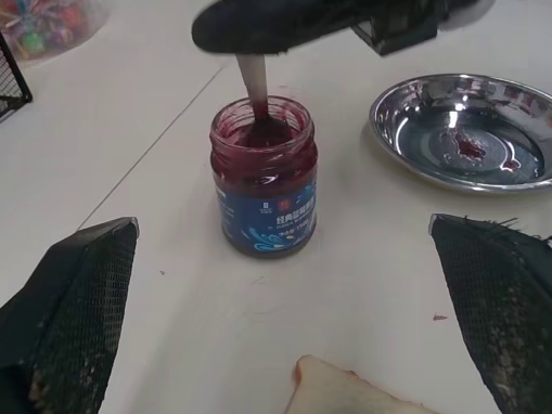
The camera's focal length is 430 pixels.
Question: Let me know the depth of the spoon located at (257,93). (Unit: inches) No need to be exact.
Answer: I'd say 8 in.

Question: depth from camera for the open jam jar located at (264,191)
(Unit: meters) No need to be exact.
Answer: Its depth is about 0.21 m.

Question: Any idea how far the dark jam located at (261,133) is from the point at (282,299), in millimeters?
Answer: That's roughly 89 mm.

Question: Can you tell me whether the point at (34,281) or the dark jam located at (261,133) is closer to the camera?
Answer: The point at (34,281), by the look of it.

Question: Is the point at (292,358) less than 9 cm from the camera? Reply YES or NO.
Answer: NO

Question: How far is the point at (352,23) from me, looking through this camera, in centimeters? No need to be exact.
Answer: Around 17 cm.

